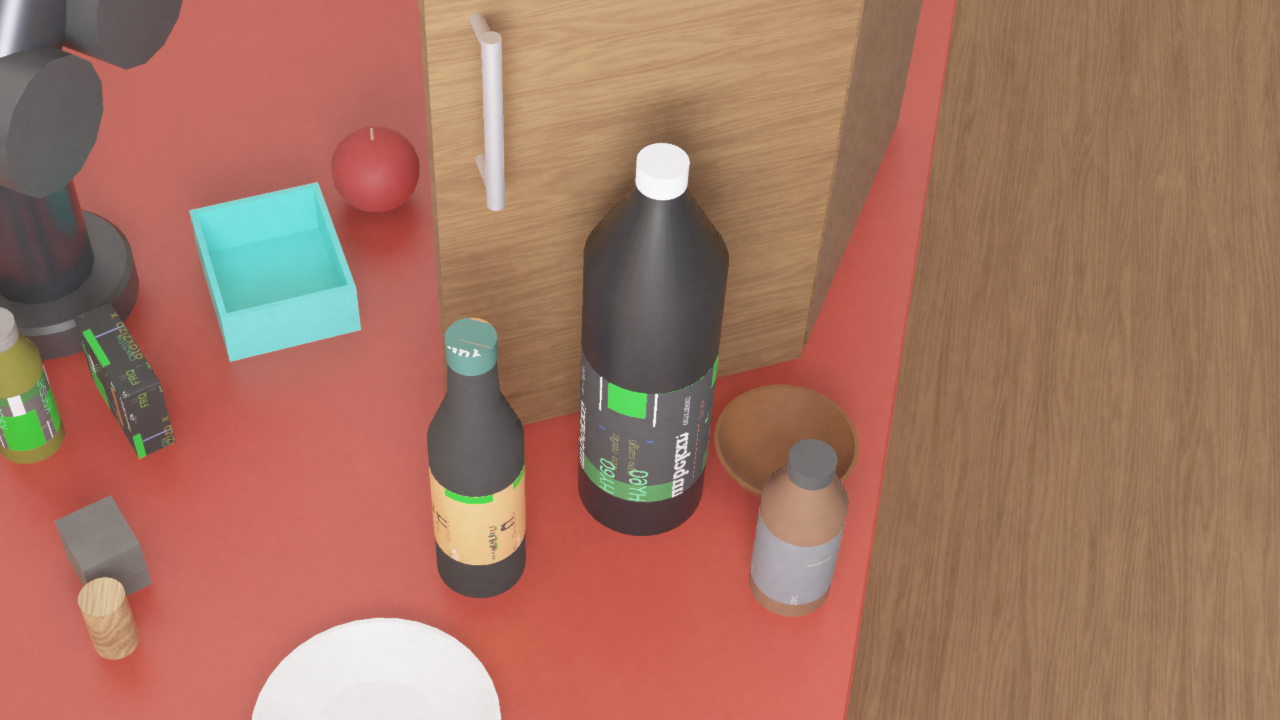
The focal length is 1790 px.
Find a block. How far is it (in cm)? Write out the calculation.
Pixel: (103, 546)
Opposite edges: (84, 508), (117, 580)
Apparent span = √((117 − 84)² + (580 − 508)²) = 79 px
True span ≈ 5.2 cm
Distance = focal length × true span ÷ apparent span = 1790 × 5.2 ÷ 79 = 117.8 cm
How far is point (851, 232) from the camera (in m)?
1.415
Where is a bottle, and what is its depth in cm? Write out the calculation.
Pixel: (477, 470)
Opposite edges: (428, 460), (524, 455)
Apparent span = √((524 − 428)² + (460 − 455)²) = 96 px
True span ≈ 5.9 cm
Distance = focal length × true span ÷ apparent span = 1790 × 5.9 ÷ 96 = 110.0 cm
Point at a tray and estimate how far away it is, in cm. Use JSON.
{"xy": [275, 271], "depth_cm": 136.7}
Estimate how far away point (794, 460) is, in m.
1.101
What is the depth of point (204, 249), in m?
1.320
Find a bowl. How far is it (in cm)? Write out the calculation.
Pixel: (775, 427)
Opposite edges: (716, 450), (853, 425)
Apparent span = √((853 − 716)² + (450 − 425)²) = 139 px
True span ≈ 10.0 cm
Distance = focal length × true span ÷ apparent span = 1790 × 10.0 ÷ 139 = 128.8 cm
